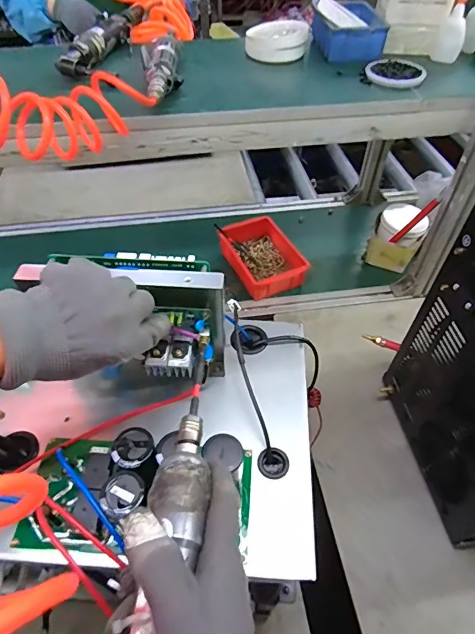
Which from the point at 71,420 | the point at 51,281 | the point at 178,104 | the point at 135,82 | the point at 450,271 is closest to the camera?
the point at 51,281

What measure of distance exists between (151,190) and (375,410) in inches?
33.14

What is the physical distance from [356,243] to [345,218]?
0.09 meters

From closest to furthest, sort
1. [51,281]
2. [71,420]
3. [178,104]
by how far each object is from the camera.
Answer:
[51,281] → [71,420] → [178,104]

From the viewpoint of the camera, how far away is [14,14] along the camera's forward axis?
1.16 metres

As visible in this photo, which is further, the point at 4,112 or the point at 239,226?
the point at 239,226

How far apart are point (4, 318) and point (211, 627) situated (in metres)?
0.22

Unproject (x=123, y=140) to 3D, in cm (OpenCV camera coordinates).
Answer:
(-16.0, -24.7, 59.3)

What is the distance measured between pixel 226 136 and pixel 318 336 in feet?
1.36

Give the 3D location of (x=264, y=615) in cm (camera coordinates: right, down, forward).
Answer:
(3.5, 37.5, 53.3)

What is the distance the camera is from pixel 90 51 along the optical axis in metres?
0.67

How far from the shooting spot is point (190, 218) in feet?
3.55

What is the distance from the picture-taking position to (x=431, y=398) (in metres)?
0.61

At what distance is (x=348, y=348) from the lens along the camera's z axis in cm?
81.2

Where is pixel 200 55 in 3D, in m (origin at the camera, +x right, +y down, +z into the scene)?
(-0.066, -0.461, 0.747)

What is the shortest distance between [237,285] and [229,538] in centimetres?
70.6

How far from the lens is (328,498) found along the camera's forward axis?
63.0cm

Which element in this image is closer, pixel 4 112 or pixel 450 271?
pixel 4 112

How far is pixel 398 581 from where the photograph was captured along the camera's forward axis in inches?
22.36

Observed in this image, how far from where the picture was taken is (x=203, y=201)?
1.17 meters

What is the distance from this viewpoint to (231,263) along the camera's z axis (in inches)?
36.73

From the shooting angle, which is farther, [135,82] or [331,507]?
[135,82]

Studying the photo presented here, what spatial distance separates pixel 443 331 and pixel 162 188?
882mm
